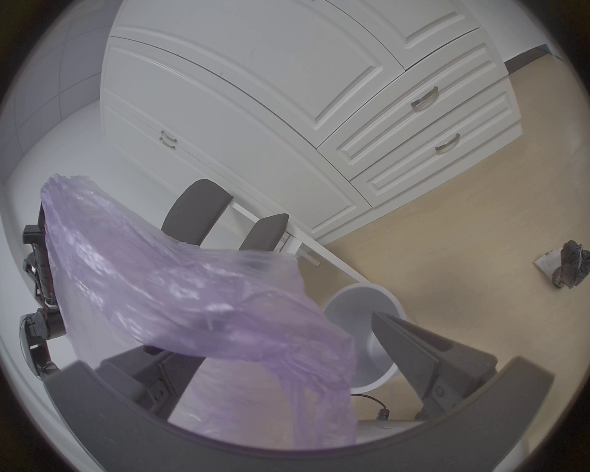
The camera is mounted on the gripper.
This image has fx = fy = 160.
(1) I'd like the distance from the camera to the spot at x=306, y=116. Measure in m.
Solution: 0.453m
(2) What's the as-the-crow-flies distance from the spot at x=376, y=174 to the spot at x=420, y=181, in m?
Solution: 0.193m
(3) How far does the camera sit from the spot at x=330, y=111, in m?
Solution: 0.423m
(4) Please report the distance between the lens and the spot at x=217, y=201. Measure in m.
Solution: 0.654m
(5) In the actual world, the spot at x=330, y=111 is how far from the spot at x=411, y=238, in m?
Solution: 0.535m
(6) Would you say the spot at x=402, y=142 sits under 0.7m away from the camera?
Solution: Yes
